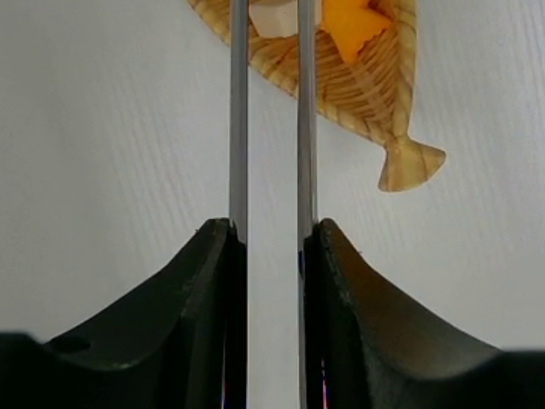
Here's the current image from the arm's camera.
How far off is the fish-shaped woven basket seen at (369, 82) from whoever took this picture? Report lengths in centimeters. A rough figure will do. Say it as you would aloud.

twenty-seven centimetres

